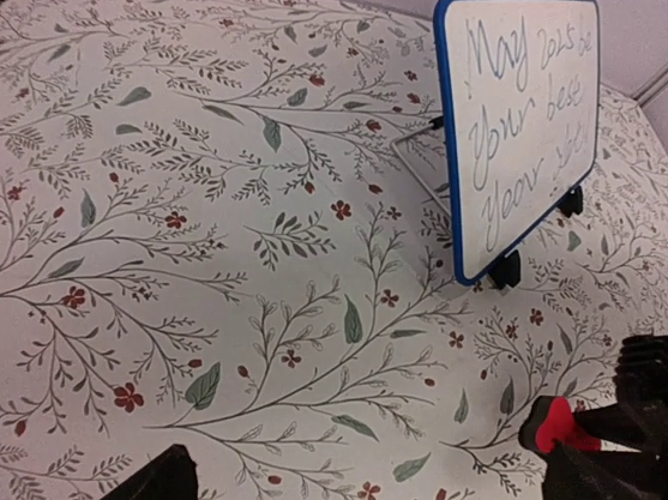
Question: right of the claw: the whiteboard seen at (x=518, y=54)? True or false?
Answer: true

Question: Along the gripper's pointing direction, would the whiteboard seen at (x=518, y=54) lie beyond a 20cm advance? True or false?
Answer: true

